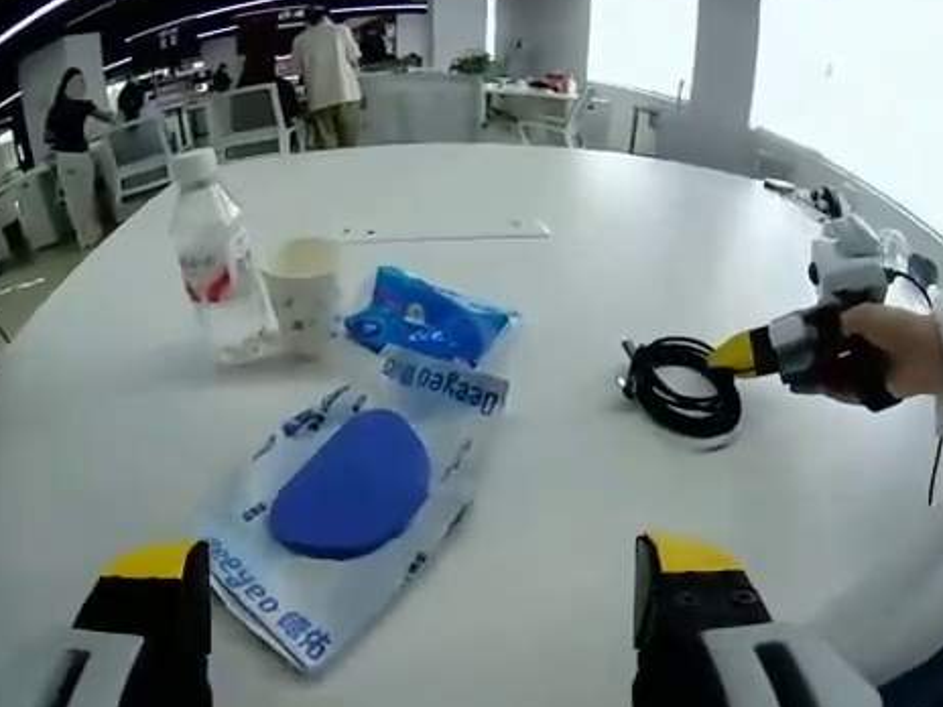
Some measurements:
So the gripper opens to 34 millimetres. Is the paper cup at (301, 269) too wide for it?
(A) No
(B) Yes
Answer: (B)
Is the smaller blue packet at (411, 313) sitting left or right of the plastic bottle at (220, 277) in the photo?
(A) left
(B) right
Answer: (B)
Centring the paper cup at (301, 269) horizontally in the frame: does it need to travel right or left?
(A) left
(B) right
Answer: (B)
